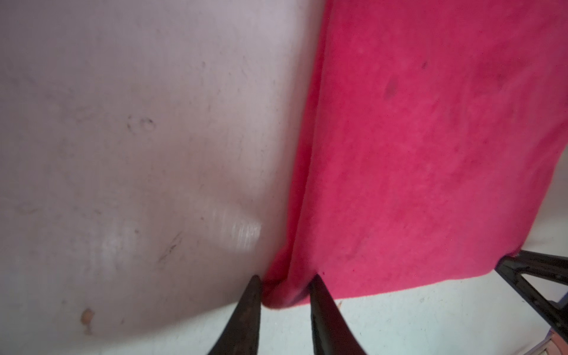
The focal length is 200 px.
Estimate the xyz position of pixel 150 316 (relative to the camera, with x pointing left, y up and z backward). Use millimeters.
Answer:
(55, -54, -81)

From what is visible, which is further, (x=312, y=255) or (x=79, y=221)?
(x=312, y=255)

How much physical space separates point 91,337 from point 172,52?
10.0 cm

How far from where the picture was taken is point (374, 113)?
82 millimetres

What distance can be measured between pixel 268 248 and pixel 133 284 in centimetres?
5.4

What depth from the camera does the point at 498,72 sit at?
0.101 meters

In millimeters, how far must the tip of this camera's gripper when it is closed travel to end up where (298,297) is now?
12

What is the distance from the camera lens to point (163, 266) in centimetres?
7.8

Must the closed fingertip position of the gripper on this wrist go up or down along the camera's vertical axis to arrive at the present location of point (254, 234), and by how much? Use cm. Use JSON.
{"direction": "up", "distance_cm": 2.5}

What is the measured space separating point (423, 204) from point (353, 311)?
0.263 ft

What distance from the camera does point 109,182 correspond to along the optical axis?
6.4 centimetres

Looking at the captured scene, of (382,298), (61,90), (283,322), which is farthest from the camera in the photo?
(382,298)

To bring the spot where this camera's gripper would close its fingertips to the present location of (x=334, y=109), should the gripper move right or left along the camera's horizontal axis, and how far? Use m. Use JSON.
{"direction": "right", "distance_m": 0.020}

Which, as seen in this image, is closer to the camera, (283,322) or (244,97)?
(244,97)

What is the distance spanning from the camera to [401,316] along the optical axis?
0.531 ft

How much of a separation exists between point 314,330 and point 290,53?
0.347 ft

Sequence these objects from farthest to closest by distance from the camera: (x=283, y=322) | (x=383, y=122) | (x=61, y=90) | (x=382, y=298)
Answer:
(x=382, y=298) → (x=283, y=322) → (x=383, y=122) → (x=61, y=90)

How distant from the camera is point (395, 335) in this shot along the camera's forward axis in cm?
16.7

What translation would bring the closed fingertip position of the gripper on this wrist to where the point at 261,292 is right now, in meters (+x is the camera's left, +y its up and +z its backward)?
(0.010, -0.004, -0.004)

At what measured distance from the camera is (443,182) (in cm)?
11.2

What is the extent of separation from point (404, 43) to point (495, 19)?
0.056 m

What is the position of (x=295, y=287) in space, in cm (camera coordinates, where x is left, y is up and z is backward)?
(-0.5, -5.0, -9.5)

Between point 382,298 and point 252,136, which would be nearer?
point 252,136

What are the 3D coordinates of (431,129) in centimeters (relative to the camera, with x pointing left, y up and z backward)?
(-7.0, 2.0, -9.4)

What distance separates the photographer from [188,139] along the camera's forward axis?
0.070 metres

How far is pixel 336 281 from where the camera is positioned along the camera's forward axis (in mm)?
112

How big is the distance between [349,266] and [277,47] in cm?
10.6
